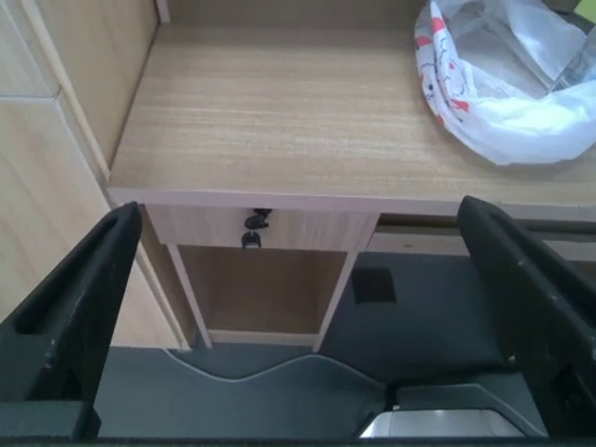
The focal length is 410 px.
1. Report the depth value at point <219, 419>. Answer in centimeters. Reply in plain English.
Point <219, 419> lies at roughly 96.1 cm from the camera.
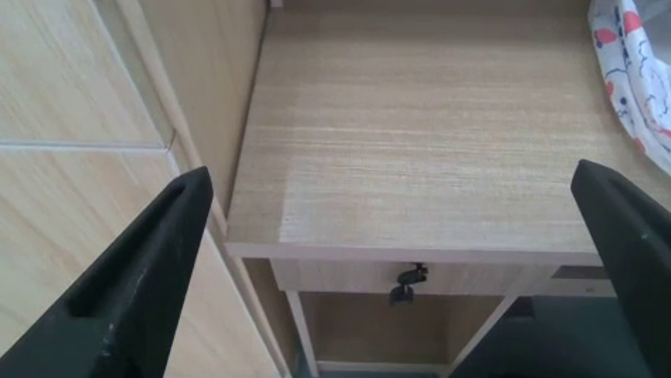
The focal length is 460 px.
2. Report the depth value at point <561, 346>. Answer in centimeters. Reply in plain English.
Point <561, 346> lies at roughly 105.2 cm from the camera.
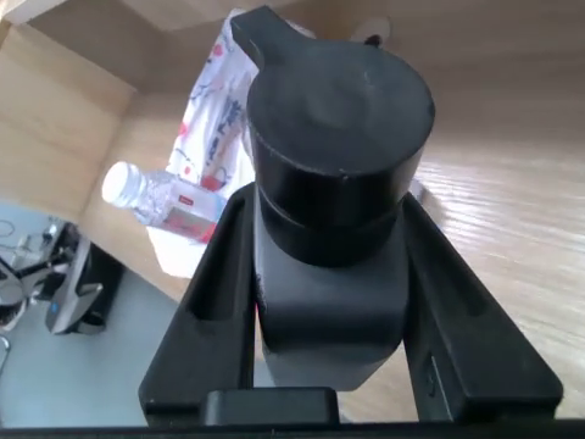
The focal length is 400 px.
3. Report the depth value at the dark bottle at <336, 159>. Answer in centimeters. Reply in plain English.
The dark bottle at <336, 159> lies at roughly 6.4 cm from the camera.
